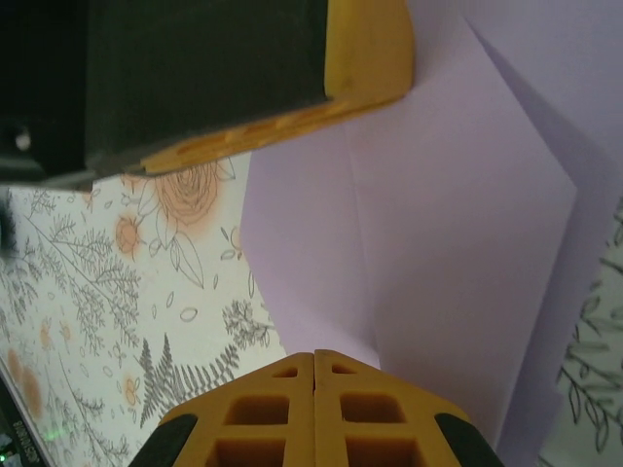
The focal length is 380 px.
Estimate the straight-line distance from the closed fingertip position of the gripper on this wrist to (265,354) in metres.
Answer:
0.043

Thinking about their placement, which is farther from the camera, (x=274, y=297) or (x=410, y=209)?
(x=274, y=297)

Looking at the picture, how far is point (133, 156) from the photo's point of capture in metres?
0.057

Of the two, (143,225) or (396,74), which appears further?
(143,225)

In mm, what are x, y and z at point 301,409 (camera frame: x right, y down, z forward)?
(-2, 30, 66)

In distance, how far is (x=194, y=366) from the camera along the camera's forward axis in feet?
0.522

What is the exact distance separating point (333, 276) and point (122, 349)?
15.1cm

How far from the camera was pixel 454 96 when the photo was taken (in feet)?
0.285

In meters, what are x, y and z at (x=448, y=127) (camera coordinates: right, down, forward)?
(0.031, -0.024, 0.088)

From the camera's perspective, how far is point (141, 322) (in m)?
0.182

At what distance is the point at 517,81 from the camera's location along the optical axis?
7.9cm

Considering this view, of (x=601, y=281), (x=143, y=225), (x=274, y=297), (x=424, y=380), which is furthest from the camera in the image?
(x=143, y=225)

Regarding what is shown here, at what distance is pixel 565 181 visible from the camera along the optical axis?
0.076m

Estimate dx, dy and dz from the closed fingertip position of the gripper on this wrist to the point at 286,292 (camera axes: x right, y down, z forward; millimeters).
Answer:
(-8, -17, 17)

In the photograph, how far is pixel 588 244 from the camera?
7.4cm

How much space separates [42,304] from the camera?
0.263 m

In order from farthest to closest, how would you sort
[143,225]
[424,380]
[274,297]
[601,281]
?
[143,225]
[274,297]
[424,380]
[601,281]

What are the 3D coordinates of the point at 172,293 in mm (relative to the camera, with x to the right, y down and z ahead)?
(-60, 26, 164)

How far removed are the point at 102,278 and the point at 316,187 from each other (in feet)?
0.505

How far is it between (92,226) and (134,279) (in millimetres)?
48

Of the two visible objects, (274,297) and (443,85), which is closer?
(443,85)

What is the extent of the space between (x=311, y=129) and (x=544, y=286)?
0.064 meters

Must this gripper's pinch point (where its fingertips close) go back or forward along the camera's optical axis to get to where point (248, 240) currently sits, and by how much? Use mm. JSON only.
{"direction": "forward", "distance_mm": 39}

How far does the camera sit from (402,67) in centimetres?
8.3

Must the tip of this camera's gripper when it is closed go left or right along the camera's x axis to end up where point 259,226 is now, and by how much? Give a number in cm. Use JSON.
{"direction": "left", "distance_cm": 1.8}

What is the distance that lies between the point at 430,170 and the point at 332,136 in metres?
0.034

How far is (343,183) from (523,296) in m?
0.052
